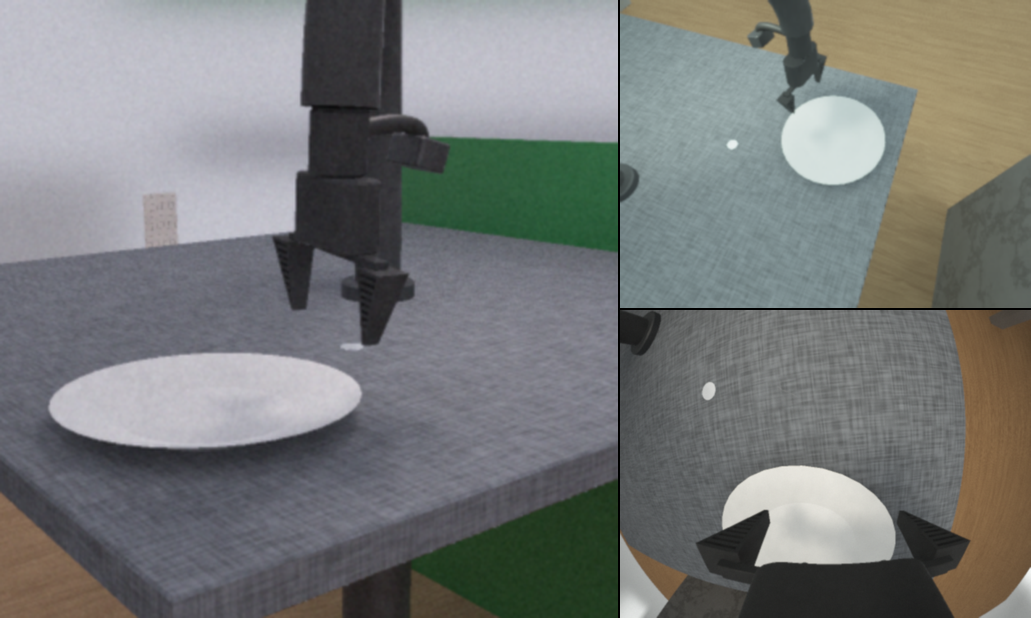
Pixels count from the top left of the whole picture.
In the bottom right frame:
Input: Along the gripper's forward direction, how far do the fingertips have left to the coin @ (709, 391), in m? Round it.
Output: 0.07 m
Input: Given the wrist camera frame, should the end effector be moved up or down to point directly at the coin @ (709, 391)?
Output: up
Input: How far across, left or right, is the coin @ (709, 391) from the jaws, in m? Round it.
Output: 0.15 m to the left
